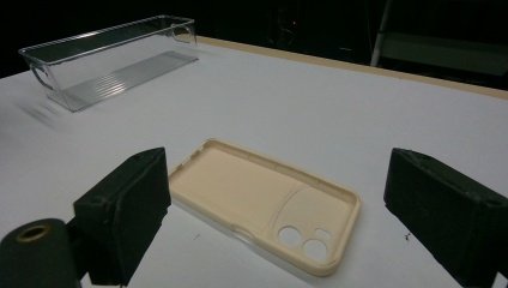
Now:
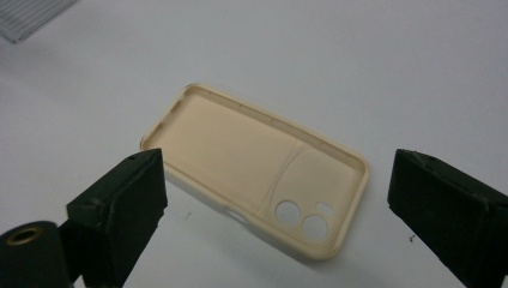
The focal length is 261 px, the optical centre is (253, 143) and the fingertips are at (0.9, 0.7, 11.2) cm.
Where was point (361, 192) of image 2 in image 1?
[354, 219]
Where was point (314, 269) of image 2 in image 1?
[314, 284]
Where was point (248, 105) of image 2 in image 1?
[256, 153]
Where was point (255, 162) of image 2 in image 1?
[261, 196]
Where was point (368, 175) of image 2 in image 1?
[359, 204]
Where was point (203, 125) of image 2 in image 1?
[217, 168]
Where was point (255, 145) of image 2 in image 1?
[261, 183]
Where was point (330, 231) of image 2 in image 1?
[329, 251]
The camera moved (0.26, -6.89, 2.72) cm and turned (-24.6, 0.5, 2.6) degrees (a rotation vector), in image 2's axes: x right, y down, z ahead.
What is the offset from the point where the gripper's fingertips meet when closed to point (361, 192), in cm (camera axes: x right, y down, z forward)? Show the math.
Match in image 1: (354, 219)
Lens distortion: small
Without the rotation = (354, 219) rotated by (24.6, -0.5, -2.6) degrees = (349, 100)
Shift in y = 100 - 192 = -92 px
Pixels from centre = 100 - 143 = -43 px
Depth = (focal length · move down - pixels from centre · move ahead) / shift = (261 · (-6.89) - (-43) · 2.72) / (-92) = (-1798.29 - (-116.96)) / (-92) = -1681.33 / (-92) = 18.3 cm
Right of the camera = (x - centre x) · depth / focal length = (361 - 253) · 18.3 / 261 = 7.6 cm
Down from the camera = (y - centre y) · depth / focal length = (192 - 143) · 18.3 / 261 = 3.4 cm
From the fingertips = (right, down, depth) - fingertips = (7.6, 3.4, 18.3) - (0.9, 0.7, 11.2) = (6.7, 2.7, 7.1) cm
Between the fingers? no
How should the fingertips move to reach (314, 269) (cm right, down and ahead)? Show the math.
Match in image 1: (314, 284)
Lens distortion: small
Without the rotation = (314, 284) rotated by (24.6, -0.5, -2.6) degrees = (308, 158)
Shift in y = 158 - 269 = -111 px
Pixels from centre = 158 - 143 = 15 px
Depth = (focal length · move down - pixels from centre · move ahead) / shift = (261 · (-6.89) - 15 · 2.72) / (-111) = (-1798.29 - 40.8) / (-111) = -1839.09 / (-111) = 16.6 cm
Right of the camera = (x - centre x) · depth / focal length = (314 - 253) · 16.6 / 261 = 3.9 cm
Down from the camera = (y - centre y) · depth / focal length = (269 - 143) · 16.6 / 261 = 8.0 cm
From the fingertips = (right, down, depth) - fingertips = (3.9, 8.0, 16.6) - (0.9, 0.7, 11.2) = (3.0, 7.3, 5.4) cm
Between the fingers? no
